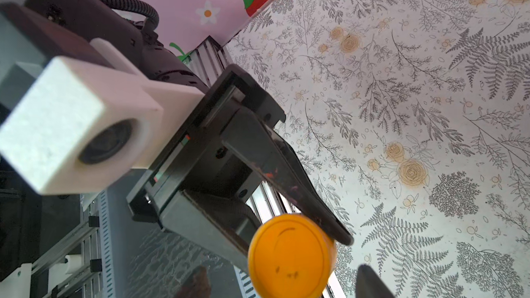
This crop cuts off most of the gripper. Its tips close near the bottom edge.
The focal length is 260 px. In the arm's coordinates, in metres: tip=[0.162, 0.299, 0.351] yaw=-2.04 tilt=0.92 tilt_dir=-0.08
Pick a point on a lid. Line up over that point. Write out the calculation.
Lid: at (291, 261)
Going straight down, the gripper lands at: (285, 282)
Error right in the picture ~ 0.002 m
Error up in the picture ~ 0.007 m
Picture right, in the arm's axes = (cos(yaw), sin(yaw)) = (cos(-2.04), sin(-2.04)) = (-0.452, -0.892)
Picture up, in the arm's axes = (-sin(yaw), cos(yaw)) = (0.892, -0.452)
Move = error right * picture right + error up * picture up = 0.002 * (-0.452, -0.892) + 0.007 * (0.892, -0.452) = (0.005, -0.005) m
New position = tip + move = (0.162, 0.299) + (0.005, -0.005) = (0.167, 0.294) m
Length of the move = sqrt(0.005**2 + (-0.005)**2) = 0.007 m
Already lined up (within 0.02 m)? 0.007 < 0.02, so yes
